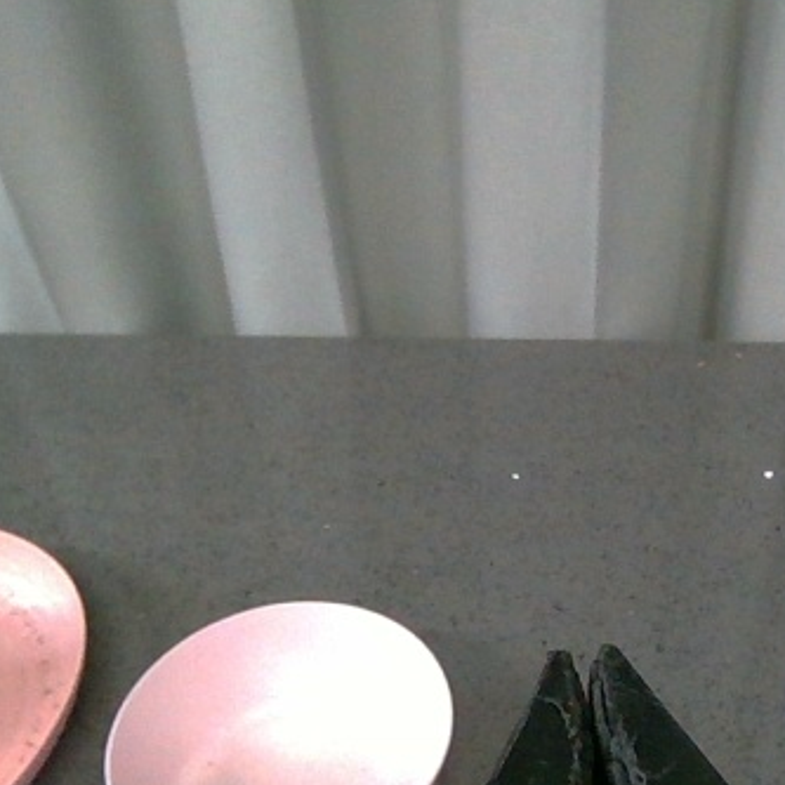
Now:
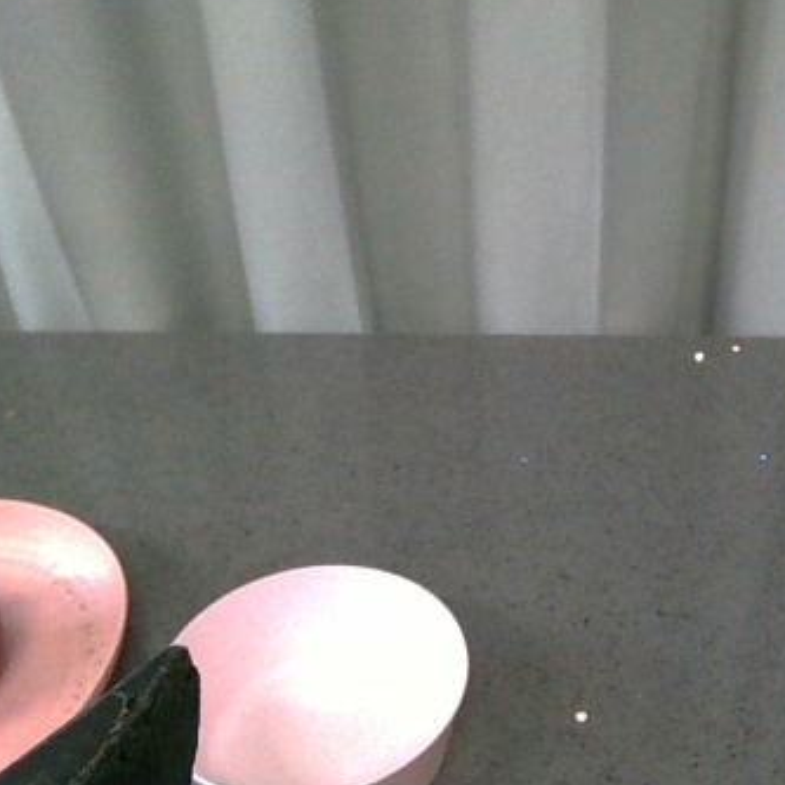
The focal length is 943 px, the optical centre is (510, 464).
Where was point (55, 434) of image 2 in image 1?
[20, 446]
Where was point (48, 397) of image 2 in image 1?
[14, 405]
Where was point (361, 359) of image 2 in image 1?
[346, 365]
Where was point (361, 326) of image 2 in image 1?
[346, 329]
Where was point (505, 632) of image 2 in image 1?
[494, 670]
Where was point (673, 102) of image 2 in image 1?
[674, 96]
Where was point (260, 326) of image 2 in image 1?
[240, 328]
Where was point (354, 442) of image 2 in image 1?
[337, 455]
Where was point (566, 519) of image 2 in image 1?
[560, 543]
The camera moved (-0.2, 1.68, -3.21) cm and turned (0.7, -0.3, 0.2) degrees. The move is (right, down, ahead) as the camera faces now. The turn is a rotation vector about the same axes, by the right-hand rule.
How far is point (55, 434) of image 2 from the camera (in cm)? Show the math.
Match in image 1: (20, 446)
Lens distortion: small
Corrected for the turn = (20, 446) rotated by (-0.7, 0.3, -0.2) degrees = (26, 459)
Parallax in x = 26 − 55 = -29 px
Pixels from centre = 26 − 510 = -484 px
Depth = (focal length × move right − pixels from centre × move ahead) / parallax = (943 × (-0.2) − (-484) × (-3.21)) / (-29) = (-188.6 − 1553.64) / (-29) = -1742.24 / (-29) = 60.1 cm
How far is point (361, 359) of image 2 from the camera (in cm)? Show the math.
Match in image 1: (346, 365)
Lens distortion: small
Corrected for the turn = (346, 365) rotated by (-0.7, 0.3, -0.2) degrees = (351, 377)
Parallax in y = 377 − 359 = 18 px
Pixels from centre = 377 − 464 = -87 px
Depth = (focal length × move down − pixels from centre × move ahead) / parallax = (943 × 1.68 − (-87) × (-3.21)) / 18 = (1584.24 − 279.27) / 18 = 1304.97 / 18 = 72.5 cm
